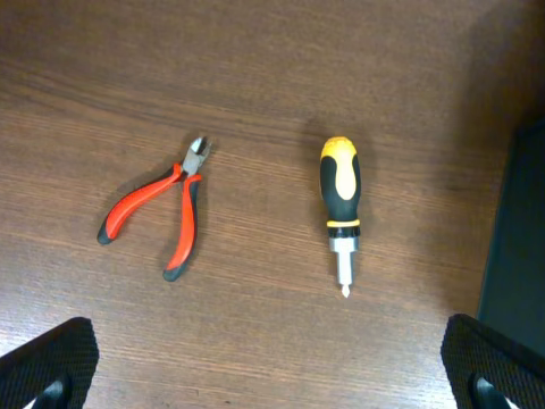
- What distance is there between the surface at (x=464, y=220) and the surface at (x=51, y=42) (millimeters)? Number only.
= 364
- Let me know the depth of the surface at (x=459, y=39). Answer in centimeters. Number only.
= 31.3
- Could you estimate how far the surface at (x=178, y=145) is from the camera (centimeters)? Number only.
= 29.2
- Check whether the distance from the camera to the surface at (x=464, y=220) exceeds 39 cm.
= no
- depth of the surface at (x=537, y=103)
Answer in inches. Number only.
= 12.3
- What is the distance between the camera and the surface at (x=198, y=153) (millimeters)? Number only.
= 287
